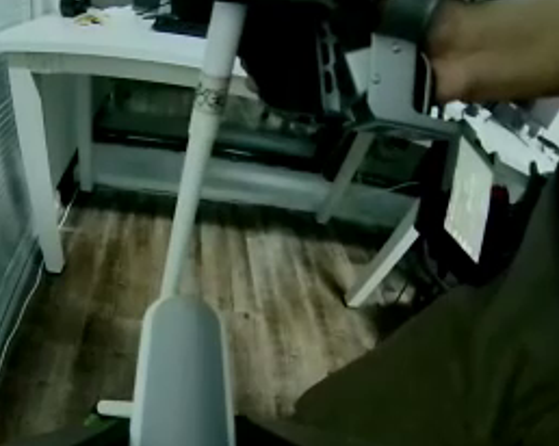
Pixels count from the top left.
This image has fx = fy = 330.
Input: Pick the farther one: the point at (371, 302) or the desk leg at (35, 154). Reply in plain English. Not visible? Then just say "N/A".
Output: Comparing how far the point at (371, 302) and the desk leg at (35, 154) are from the camera, the farther is the point at (371, 302).
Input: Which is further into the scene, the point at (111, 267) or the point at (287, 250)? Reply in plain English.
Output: Between the point at (111, 267) and the point at (287, 250), the object deeper in the scene is the point at (287, 250).
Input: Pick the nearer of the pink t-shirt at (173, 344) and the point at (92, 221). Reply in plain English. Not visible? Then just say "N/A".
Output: N/A
